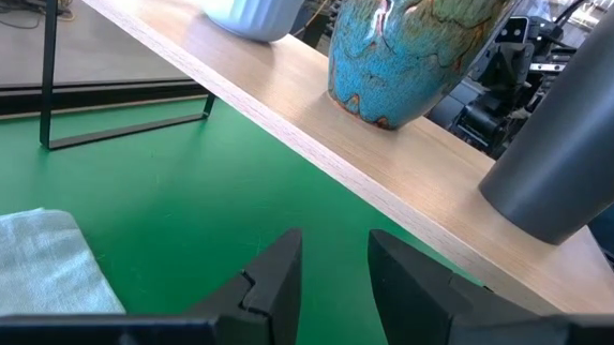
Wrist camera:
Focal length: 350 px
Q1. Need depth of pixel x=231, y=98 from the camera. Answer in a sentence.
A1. Pixel x=231, y=98 lies at roughly 19.3 cm from the camera.

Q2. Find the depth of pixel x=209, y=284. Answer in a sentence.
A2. The range from the camera to pixel x=209, y=284 is 26.5 cm.

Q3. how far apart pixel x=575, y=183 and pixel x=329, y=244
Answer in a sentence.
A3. In the real scene, pixel x=575, y=183 and pixel x=329, y=244 are separated by 23.5 cm, point to point.

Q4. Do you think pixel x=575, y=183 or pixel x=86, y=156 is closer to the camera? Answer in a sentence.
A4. Between pixel x=86, y=156 and pixel x=575, y=183, the nearer to the camera turns out to be pixel x=575, y=183.

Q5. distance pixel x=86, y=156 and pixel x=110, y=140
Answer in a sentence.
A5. Measured in 3D, the distance from pixel x=86, y=156 to pixel x=110, y=140 is 3.8 cm.

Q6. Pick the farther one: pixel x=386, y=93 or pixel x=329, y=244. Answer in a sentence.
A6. Comparing pixel x=329, y=244 and pixel x=386, y=93, the more distant object is pixel x=329, y=244.

